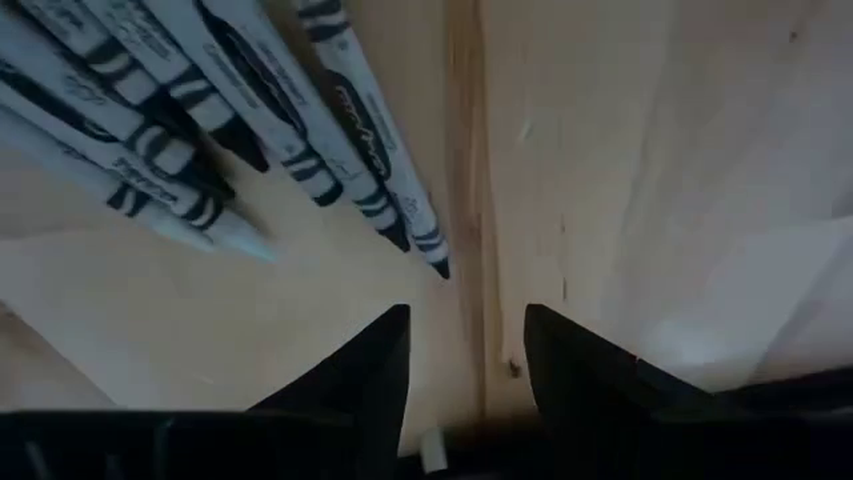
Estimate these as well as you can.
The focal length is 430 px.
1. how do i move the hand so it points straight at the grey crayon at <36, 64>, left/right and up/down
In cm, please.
Left 8.4 cm, up 5.9 cm
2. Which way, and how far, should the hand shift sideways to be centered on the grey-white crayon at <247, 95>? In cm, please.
Left 4.8 cm
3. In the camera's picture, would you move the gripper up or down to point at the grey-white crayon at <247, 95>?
Up
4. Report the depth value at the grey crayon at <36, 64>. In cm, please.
Approx. 8.0 cm
